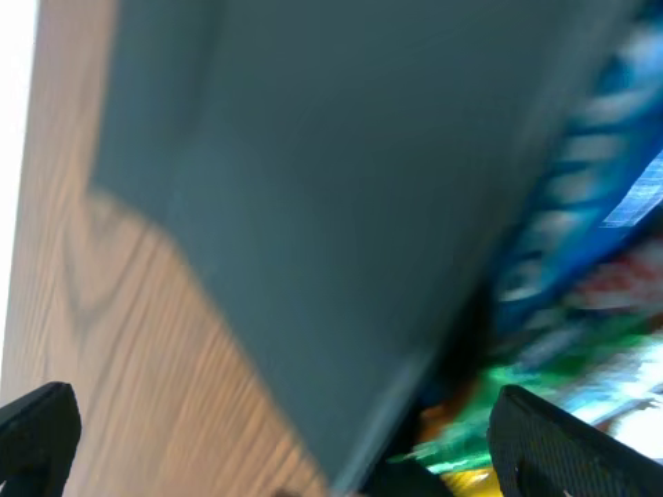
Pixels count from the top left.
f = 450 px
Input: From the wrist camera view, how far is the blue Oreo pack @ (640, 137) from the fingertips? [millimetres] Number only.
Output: 120
